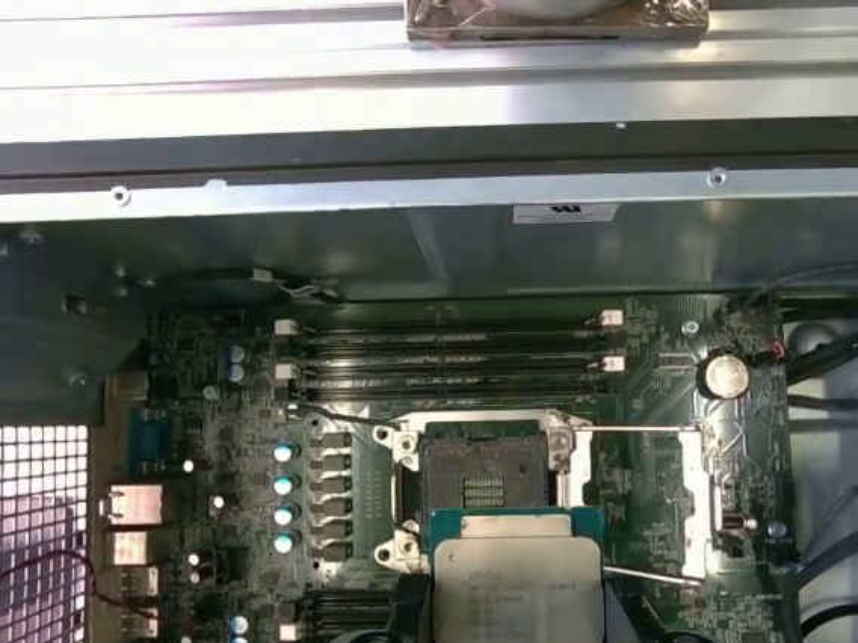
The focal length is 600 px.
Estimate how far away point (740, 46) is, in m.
0.308
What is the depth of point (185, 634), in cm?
27.0
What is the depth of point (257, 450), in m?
0.282
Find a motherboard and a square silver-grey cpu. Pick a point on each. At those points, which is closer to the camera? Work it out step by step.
Motherboard: at (304, 436), depth ≈ 28.2 cm
Square silver-grey cpu: at (518, 603), depth ≈ 15.2 cm
Depths: 15.2 < 28.2
Closer: square silver-grey cpu
